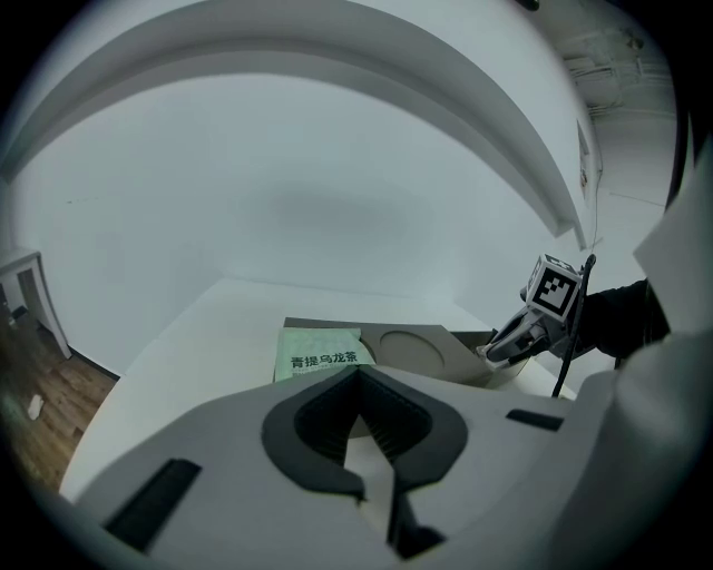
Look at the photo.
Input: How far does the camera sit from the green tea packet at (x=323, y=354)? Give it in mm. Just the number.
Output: 142
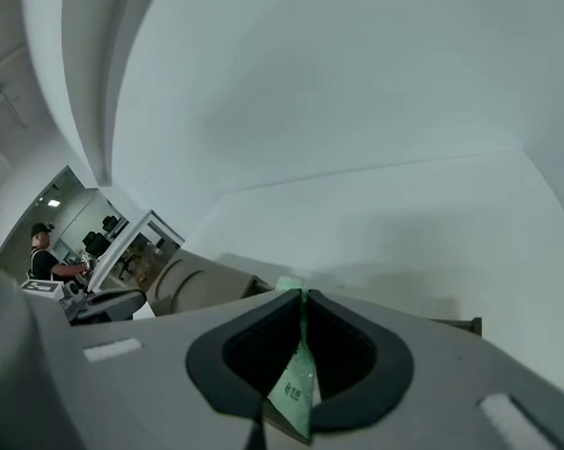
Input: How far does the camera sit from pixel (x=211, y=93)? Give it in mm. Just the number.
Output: 338
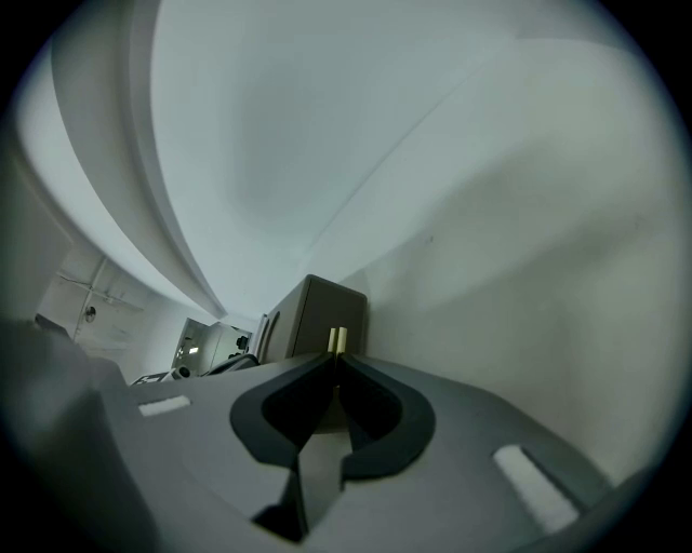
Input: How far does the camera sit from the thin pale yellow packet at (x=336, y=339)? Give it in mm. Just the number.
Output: 111
